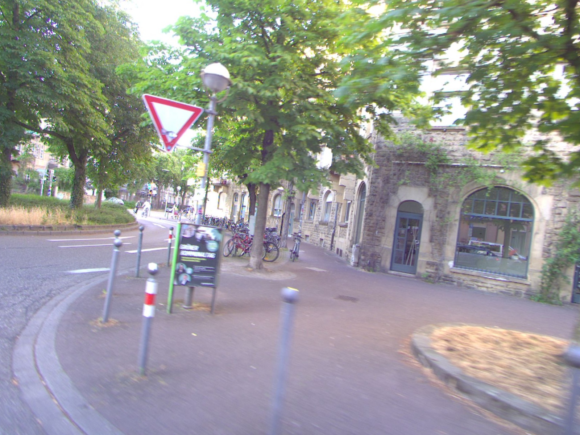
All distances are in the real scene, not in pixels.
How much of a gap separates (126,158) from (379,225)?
17.5 m

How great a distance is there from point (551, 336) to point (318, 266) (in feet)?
25.7

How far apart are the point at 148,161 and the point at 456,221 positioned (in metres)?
22.9

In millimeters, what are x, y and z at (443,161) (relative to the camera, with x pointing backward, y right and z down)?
(-12444, 5406, -1902)

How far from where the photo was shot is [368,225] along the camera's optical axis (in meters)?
13.7

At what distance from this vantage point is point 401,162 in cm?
1305

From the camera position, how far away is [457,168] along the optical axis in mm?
12279

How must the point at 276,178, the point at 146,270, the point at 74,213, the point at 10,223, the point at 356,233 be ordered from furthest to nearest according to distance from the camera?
1. the point at 74,213
2. the point at 356,233
3. the point at 10,223
4. the point at 146,270
5. the point at 276,178

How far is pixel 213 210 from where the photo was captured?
140ft

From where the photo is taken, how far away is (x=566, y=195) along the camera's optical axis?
10.7 m

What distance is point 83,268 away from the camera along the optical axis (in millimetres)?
7783

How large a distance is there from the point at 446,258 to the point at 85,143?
15.4 meters

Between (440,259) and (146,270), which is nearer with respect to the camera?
(146,270)

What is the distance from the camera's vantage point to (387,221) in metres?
13.3

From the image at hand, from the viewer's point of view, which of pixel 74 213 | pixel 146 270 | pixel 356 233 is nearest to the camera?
pixel 146 270

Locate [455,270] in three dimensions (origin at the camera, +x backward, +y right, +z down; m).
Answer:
(-11.99, 5.68, 1.74)

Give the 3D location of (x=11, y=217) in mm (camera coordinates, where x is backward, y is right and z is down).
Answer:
(-12313, -9260, 4)

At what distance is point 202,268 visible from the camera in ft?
17.4

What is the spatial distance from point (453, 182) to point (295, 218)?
18299 mm

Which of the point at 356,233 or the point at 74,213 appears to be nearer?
the point at 356,233

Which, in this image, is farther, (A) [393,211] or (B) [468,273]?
(A) [393,211]

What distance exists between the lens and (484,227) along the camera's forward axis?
16.1m

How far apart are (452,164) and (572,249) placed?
4321 millimetres
